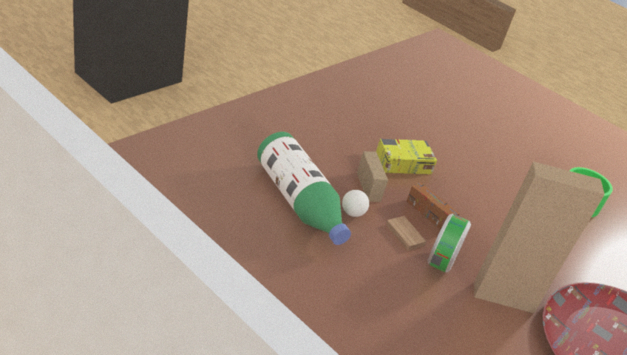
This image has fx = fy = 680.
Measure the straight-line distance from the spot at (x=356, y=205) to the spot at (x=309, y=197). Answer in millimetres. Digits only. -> 91
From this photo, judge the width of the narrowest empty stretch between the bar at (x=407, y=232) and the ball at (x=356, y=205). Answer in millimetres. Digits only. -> 36
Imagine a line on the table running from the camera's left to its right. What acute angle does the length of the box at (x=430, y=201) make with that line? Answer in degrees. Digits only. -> 50
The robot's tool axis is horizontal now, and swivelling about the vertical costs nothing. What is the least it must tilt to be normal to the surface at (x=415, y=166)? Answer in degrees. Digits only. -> 0
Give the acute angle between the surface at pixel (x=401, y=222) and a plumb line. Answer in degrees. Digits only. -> 90
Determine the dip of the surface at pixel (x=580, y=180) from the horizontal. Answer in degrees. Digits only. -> 0
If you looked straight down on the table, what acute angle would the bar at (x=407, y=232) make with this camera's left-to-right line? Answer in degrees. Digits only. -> 61
